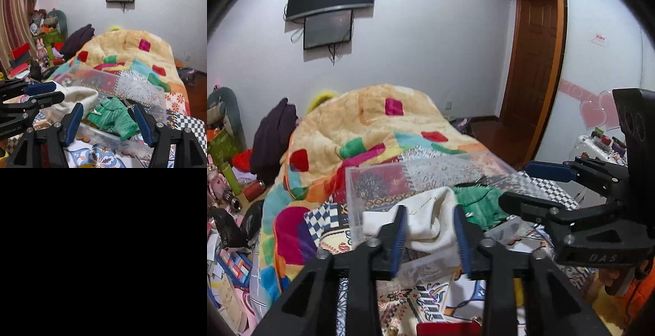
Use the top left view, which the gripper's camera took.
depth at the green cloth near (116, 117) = 16 centimetres.
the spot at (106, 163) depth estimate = 15 centimetres.
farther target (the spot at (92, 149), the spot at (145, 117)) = The spot at (92, 149).
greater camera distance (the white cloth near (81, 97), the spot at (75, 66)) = The spot at (75, 66).
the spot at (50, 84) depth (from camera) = 16 centimetres.
